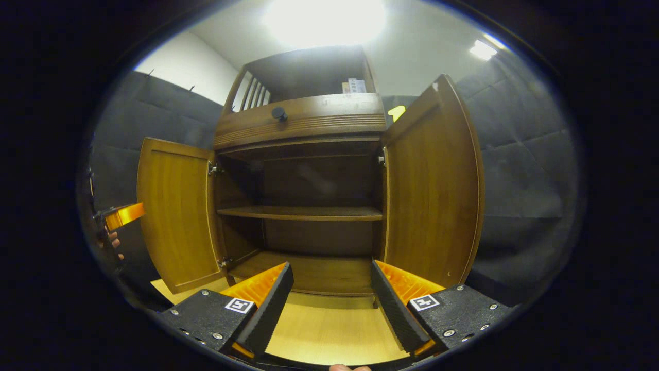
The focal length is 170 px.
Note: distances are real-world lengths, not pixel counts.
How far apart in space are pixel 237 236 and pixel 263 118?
1.820ft

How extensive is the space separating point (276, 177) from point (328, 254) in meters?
0.517

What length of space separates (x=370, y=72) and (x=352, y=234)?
0.787 meters

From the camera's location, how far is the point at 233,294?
7.6cm

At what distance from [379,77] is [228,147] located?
1493mm

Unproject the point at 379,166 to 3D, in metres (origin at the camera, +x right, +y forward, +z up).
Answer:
(0.156, 0.503, 0.084)

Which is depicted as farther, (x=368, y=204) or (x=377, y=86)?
(x=368, y=204)

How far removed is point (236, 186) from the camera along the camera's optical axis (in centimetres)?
63.7

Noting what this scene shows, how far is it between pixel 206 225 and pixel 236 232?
16.8 centimetres

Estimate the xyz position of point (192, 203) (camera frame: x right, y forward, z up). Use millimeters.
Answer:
(-467, 412, -55)

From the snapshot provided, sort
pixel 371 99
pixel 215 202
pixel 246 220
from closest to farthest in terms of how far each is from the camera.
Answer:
pixel 371 99
pixel 215 202
pixel 246 220

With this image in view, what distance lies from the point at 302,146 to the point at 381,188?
27.8cm

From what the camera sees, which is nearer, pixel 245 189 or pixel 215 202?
pixel 215 202

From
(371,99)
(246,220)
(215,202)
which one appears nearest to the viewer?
(371,99)

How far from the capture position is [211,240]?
18.50 inches

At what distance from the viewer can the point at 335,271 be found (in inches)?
22.79

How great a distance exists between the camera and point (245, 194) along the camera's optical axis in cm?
69.6

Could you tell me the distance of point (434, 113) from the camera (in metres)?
0.192

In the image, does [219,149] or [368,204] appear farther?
[368,204]

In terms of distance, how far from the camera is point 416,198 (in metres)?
0.286

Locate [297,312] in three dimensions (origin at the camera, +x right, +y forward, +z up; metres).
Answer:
(-0.106, 0.385, -0.451)

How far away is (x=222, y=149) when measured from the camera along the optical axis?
0.474 meters

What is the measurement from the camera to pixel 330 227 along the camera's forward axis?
77.5 centimetres
